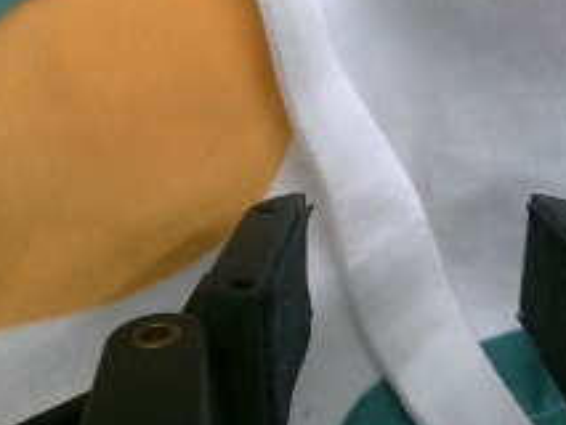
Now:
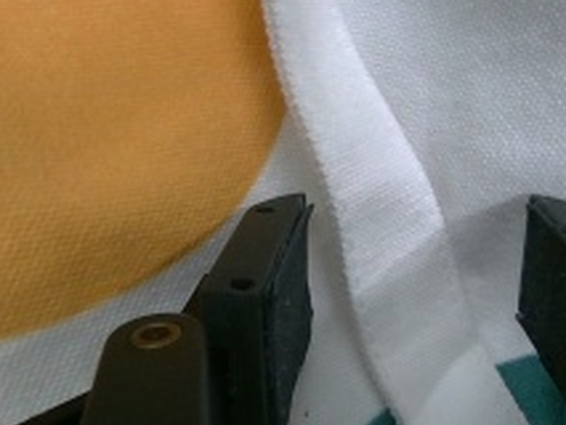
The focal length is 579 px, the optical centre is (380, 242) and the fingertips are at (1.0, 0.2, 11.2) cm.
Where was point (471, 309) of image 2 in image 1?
[455, 292]
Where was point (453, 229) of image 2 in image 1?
[435, 224]
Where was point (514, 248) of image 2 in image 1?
[485, 240]
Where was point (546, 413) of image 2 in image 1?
[524, 382]
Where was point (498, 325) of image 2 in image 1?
[479, 306]
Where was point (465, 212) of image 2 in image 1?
[444, 209]
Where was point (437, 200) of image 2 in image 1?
[420, 200]
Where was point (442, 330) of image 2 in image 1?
[430, 310]
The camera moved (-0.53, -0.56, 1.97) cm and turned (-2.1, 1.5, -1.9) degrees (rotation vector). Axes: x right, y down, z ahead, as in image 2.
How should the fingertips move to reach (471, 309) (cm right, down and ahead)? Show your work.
Match in image 1: (455, 292)
Lens distortion: small
Corrected for the turn = (455, 292) rotated by (2.1, -1.5, 1.9) degrees = (438, 273)
Disparity in y = 273 - 309 = -36 px
Pixels from centre = 273 - 242 = 31 px
Depth = (focal length × move down - pixels from centre × move ahead) / disparity = (579 × (-0.56) - 31 × 1.97) / (-36) = (-324.24 - 61.07) / (-36) = -385.31 / (-36) = 10.7 cm
Right of the camera = (x - centre x) × depth / focal length = (471 - 380) × 10.7 / 579 = 1.7 cm
Down from the camera = (y - centre y) × depth / focal length = (309 - 242) × 10.7 / 579 = 1.2 cm
From the fingertips = (right, down, depth) - fingertips = (1.7, 1.2, 10.7) - (1.0, 0.2, 11.2) = (0.7, 1.0, -0.5) cm
Between the fingers? yes
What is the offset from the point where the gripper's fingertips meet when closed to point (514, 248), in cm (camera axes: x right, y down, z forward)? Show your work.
Match in image 1: (485, 240)
Lens distortion: small
Corrected for the turn = (485, 240) rotated by (2.1, -1.5, 1.9) degrees = (470, 222)
Disparity in x = 470 - 514 = -44 px
Pixels from centre = 470 - 380 = 90 px
Depth = (focal length × move right - pixels from centre × move ahead) / disparity = (579 × (-0.53) - 90 × 1.97) / (-44) = (-306.87 - 177.3) / (-44) = -484.17 / (-44) = 11.0 cm
Right of the camera = (x - centre x) × depth / focal length = (514 - 380) × 11.0 / 579 = 2.5 cm
Down from the camera = (y - centre y) × depth / focal length = (248 - 242) × 11.0 / 579 = 0.1 cm
From the fingertips = (right, down, depth) - fingertips = (2.5, 0.1, 11.0) - (1.0, 0.2, 11.2) = (1.5, -0.1, -0.2) cm
Between the fingers? yes
